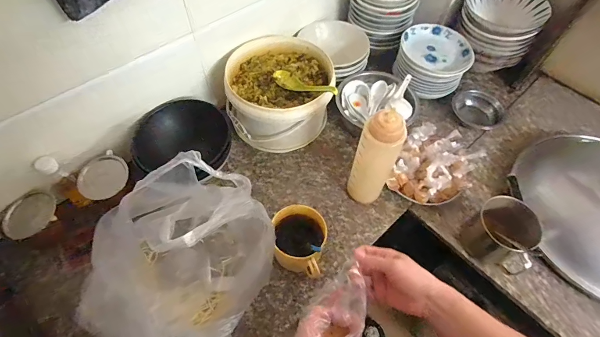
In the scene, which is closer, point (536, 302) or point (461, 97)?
point (536, 302)

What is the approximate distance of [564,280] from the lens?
615 mm

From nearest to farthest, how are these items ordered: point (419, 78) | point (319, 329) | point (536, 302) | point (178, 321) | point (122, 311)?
point (319, 329), point (122, 311), point (178, 321), point (536, 302), point (419, 78)

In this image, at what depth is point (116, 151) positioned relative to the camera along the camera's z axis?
650mm

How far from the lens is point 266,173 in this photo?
2.420 ft

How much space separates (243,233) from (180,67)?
0.576 meters

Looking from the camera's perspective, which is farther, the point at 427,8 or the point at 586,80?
the point at 586,80

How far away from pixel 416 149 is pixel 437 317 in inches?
14.51

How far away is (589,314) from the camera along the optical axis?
592 mm

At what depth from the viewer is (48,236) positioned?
0.601 metres

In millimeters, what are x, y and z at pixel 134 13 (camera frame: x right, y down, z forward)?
(-447, -420, 880)

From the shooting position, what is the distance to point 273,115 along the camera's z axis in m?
0.646

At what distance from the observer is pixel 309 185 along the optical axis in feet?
2.375

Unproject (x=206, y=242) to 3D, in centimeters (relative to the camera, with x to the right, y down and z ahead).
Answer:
(-18.2, 14.4, 63.5)

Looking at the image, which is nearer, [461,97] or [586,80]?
[461,97]

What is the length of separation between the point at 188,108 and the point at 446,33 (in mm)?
677

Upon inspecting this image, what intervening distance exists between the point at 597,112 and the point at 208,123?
3.114ft

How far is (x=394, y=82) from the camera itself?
2.633 ft

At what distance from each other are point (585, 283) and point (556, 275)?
0.158 ft

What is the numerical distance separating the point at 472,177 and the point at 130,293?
69.9 centimetres

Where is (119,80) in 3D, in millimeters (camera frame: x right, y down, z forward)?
(-477, -234, 861)

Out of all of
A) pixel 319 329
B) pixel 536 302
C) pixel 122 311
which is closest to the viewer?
pixel 319 329

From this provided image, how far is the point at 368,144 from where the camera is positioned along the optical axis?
0.545m
